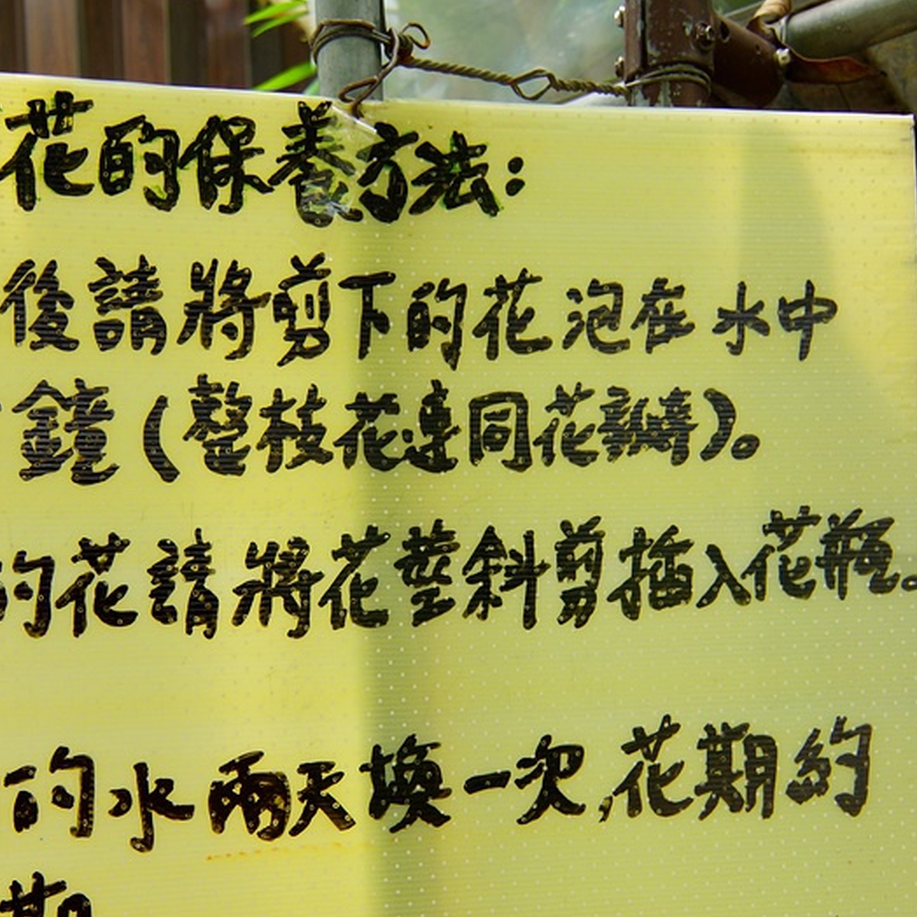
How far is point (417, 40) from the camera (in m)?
0.680
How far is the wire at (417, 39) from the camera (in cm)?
70.2
